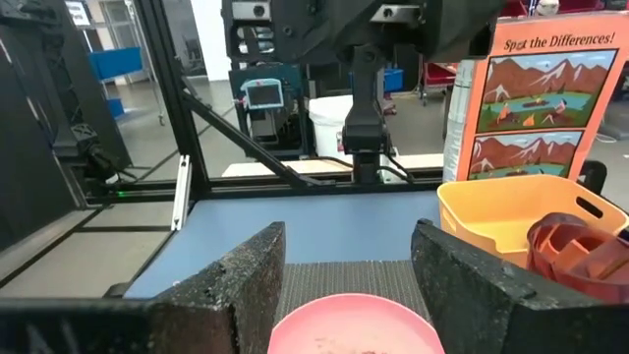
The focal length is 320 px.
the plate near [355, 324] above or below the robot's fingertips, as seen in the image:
below
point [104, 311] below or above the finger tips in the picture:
below
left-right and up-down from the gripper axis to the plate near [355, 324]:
0.034 meters to the right, then 0.227 meters down
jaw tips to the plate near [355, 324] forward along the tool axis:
0.184 meters
